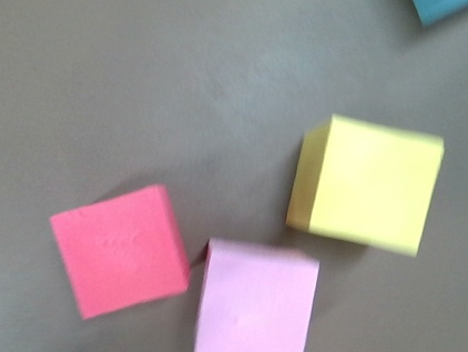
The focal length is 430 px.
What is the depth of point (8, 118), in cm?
28.6
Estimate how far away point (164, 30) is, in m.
0.28
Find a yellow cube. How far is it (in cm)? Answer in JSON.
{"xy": [365, 177], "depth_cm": 23.0}
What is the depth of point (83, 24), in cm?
27.9
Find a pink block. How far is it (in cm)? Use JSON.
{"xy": [121, 245], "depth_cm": 23.6}
